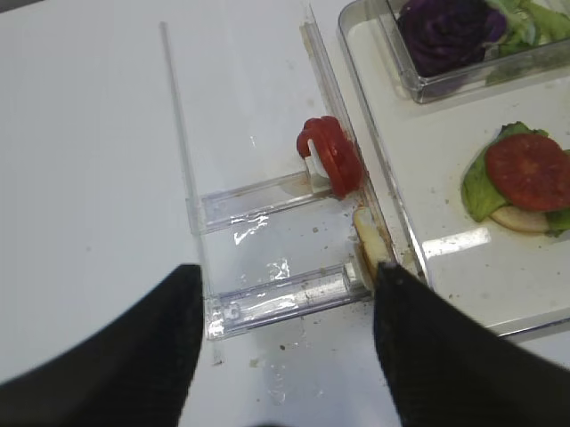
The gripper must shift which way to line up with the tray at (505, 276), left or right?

Right

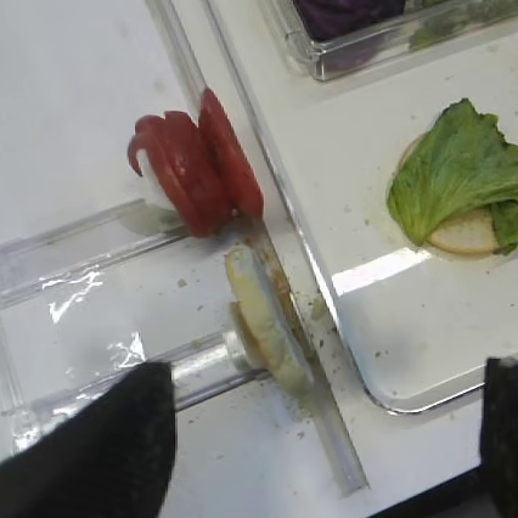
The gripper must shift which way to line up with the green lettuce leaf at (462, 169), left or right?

Right

